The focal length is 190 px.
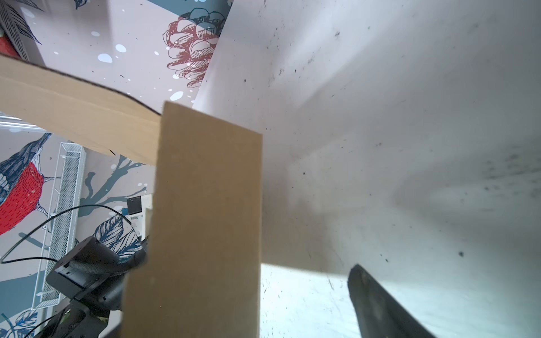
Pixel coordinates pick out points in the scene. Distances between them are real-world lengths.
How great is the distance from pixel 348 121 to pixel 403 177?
6.0cm

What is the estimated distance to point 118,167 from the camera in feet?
2.517

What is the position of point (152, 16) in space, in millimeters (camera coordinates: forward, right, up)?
(440, -273, 325)

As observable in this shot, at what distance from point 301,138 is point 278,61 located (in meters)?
0.113

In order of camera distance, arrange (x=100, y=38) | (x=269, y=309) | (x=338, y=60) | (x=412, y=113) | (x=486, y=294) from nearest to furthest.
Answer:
(x=486, y=294) → (x=412, y=113) → (x=338, y=60) → (x=269, y=309) → (x=100, y=38)

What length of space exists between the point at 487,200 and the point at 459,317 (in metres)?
0.063

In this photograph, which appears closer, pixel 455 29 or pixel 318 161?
pixel 455 29

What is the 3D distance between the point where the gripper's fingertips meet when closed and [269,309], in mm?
202

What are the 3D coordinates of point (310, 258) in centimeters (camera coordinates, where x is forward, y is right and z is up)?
(19.6, 4.2, -8.9)

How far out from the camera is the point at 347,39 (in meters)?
0.169

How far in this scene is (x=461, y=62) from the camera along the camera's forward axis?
0.107 meters

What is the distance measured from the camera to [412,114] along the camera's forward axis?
0.126 m

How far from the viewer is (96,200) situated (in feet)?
2.305

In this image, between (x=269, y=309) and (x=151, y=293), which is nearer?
(x=151, y=293)

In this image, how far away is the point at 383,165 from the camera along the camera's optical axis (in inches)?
5.54

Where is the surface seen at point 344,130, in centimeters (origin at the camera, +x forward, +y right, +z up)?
(16.8, 6.6, 3.0)

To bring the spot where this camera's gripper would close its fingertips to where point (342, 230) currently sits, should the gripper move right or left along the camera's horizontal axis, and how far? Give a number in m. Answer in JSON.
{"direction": "right", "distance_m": 0.065}

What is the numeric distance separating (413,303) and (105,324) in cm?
43.2

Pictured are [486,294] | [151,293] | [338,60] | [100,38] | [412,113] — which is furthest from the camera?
[100,38]

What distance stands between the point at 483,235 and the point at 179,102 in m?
0.797

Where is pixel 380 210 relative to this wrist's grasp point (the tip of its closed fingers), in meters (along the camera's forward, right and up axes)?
(0.047, 0.083, 0.020)

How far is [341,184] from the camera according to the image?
16.9 cm

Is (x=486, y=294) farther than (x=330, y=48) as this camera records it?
No

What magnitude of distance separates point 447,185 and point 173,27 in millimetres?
592

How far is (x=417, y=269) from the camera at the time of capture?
0.398ft

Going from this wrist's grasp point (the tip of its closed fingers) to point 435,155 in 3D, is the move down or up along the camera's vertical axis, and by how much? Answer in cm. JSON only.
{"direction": "up", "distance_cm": 5.7}

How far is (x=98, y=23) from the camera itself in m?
0.438
